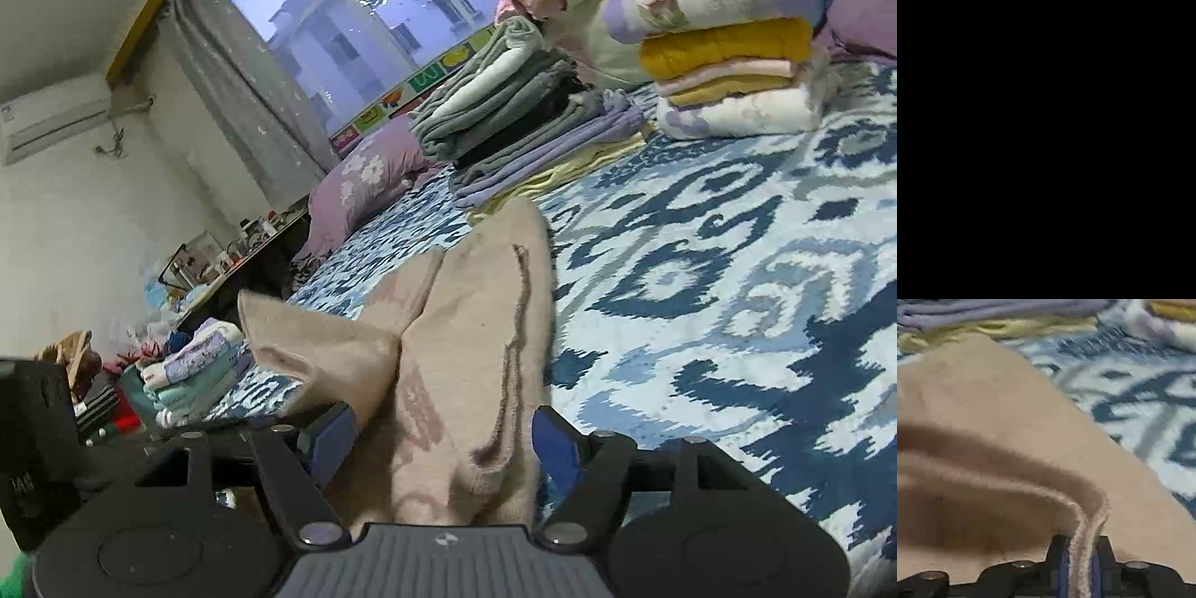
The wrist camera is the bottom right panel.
The point at (919, 385) appears at a camera distance of 37 centimetres.
The point at (901, 326) appears at a camera distance of 48 centimetres.
The point at (921, 311) appears at a camera distance of 48 centimetres.
The point at (1159, 492) appears at a camera distance of 24 centimetres.
The point at (1158, 468) appears at a camera distance of 30 centimetres.
The point at (1167, 535) appears at a camera distance of 21 centimetres.
In this image, the depth of the point at (901, 332) is roughly 49 centimetres.
